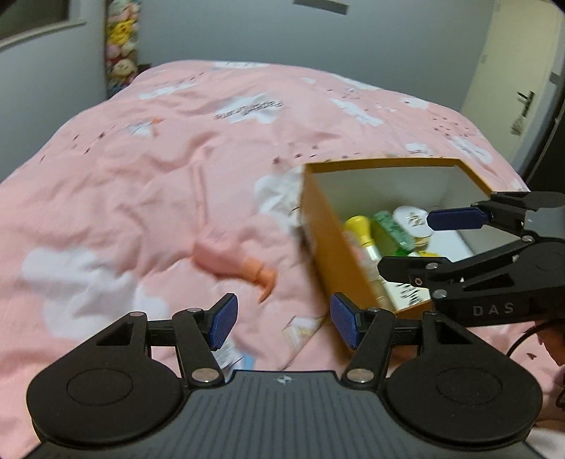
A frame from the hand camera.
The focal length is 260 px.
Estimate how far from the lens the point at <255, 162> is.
About 39.3cm.
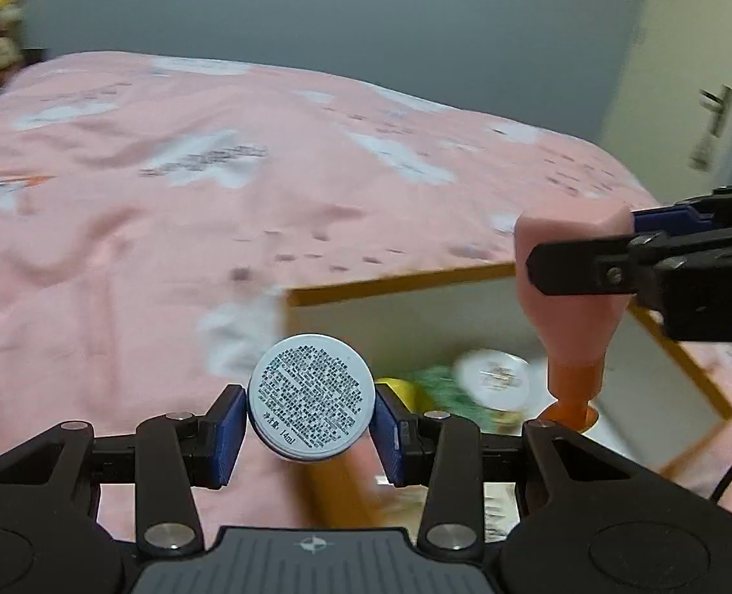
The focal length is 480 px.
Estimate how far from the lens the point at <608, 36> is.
About 205.8cm.
